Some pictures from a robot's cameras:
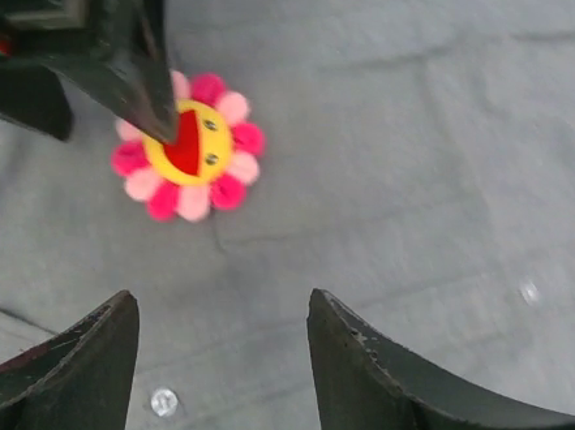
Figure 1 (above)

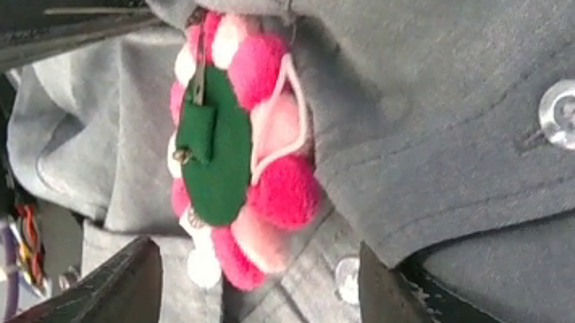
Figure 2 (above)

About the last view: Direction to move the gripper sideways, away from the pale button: left.
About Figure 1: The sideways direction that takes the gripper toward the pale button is left.
